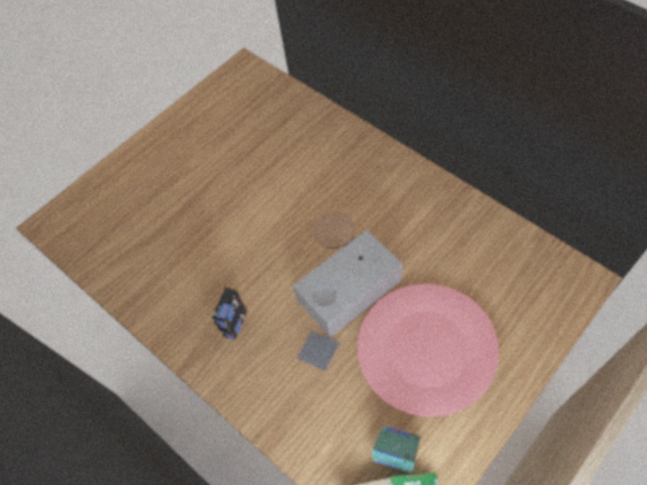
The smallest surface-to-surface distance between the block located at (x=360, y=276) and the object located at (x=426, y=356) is 0.01 meters.
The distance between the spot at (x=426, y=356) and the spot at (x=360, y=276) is 0.20 meters.
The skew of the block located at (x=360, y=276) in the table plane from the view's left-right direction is 39°.
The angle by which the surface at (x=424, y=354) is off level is 0°.
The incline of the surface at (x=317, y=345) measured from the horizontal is 0°.
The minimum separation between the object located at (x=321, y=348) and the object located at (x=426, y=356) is 0.04 meters.
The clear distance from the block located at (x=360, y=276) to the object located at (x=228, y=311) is 0.10 meters.
